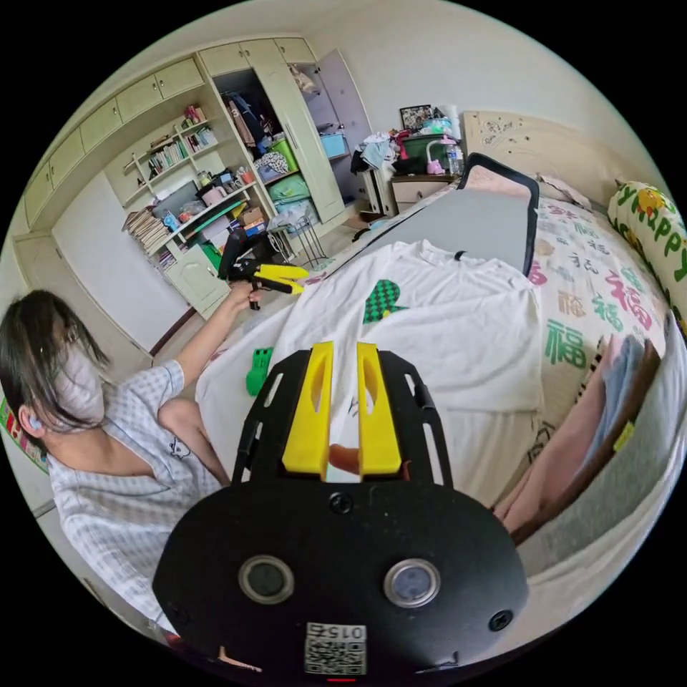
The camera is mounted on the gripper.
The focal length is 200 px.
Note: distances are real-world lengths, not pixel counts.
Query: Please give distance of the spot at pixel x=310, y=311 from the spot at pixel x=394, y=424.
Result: About 40.1 cm.
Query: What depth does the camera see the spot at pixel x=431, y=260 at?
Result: About 44.0 cm.
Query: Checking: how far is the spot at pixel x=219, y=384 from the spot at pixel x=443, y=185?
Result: About 175.1 cm.
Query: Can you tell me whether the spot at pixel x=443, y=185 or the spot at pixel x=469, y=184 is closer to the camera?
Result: The spot at pixel x=469, y=184.
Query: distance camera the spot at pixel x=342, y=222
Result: About 220.6 cm.
